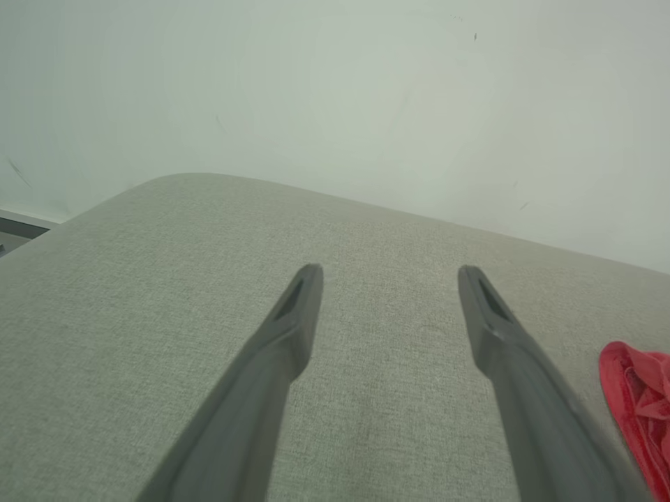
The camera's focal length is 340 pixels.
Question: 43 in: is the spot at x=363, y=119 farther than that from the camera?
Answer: no

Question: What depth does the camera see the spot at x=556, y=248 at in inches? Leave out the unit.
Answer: 17.0

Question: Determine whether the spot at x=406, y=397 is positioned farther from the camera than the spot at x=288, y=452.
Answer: yes

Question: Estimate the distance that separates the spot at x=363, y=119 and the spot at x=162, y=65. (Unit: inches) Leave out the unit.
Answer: 13.9

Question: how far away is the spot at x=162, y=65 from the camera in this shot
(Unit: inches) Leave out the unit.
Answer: 24.1

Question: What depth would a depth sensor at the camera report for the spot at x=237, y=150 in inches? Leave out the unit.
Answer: 26.0

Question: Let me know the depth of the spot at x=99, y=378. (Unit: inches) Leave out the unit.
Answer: 8.2

